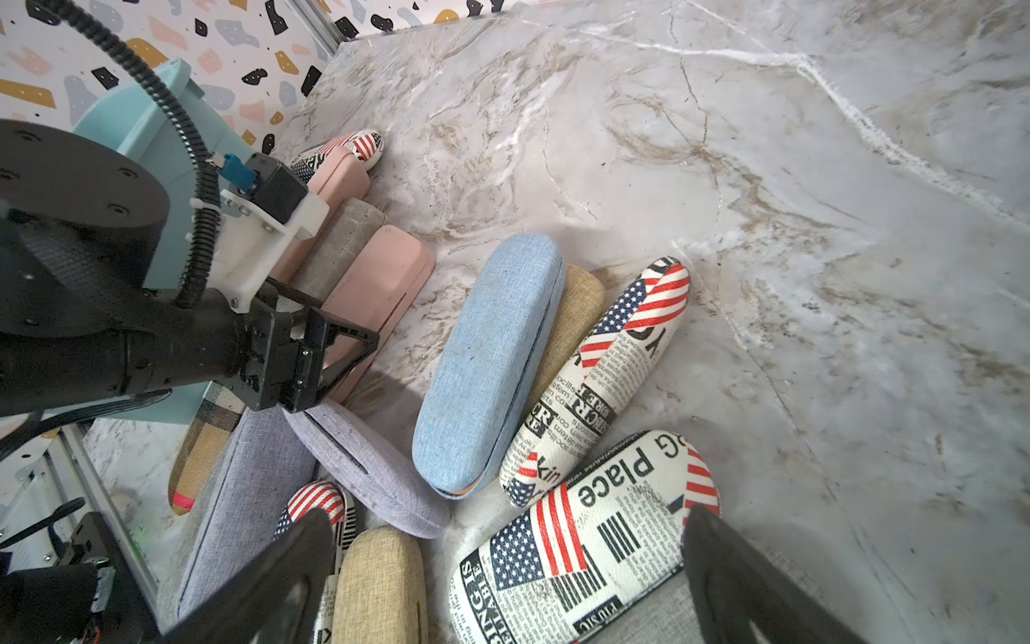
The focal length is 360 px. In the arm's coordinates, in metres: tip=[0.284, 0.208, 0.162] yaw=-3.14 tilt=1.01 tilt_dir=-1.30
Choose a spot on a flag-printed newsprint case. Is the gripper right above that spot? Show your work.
Flag-printed newsprint case: at (588, 548)
Where the gripper would land: (593, 526)
Gap right in the image: about -0.004 m
Gap up in the image: about -0.009 m
Image right, in the arm's axes = (cos(yaw), sin(yaw)) = (cos(-3.14), sin(-3.14)) = (-1.000, -0.002)
Image up, in the arm's axes = (-sin(yaw), cos(yaw)) = (0.002, -1.000)
Move = gap right * image right + gap up * image up = -0.004 * (-1.000, -0.002) + (-0.009) * (0.002, -1.000) = (0.004, 0.009) m
Goal = tip + move = (0.284, 0.208) + (0.004, 0.009) = (0.288, 0.217) m
Distance to move = sqrt(0.004^2 + 0.009^2) = 0.010 m
Lined up (within 0.02 m)? 0.010 < 0.02, so yes
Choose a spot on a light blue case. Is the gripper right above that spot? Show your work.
Light blue case: at (466, 425)
Where the gripper would land: (593, 526)
Gap right in the image: about -0.057 m
Gap up in the image: about 0.045 m
Image right, in the arm's axes = (cos(yaw), sin(yaw)) = (cos(-3.14), sin(-3.14)) = (-1.000, -0.002)
Image up, in the arm's axes = (-sin(yaw), cos(yaw)) = (0.002, -1.000)
Move = gap right * image right + gap up * image up = -0.057 * (-1.000, -0.002) + 0.045 * (0.002, -1.000) = (0.057, -0.045) m
Goal = tip + move = (0.284, 0.208) + (0.057, -0.045) = (0.341, 0.163) m
Distance to move = sqrt(0.057^2 + (-0.045)^2) = 0.073 m
Lined up (within 0.02 m)? 0.073 >= 0.02, so no
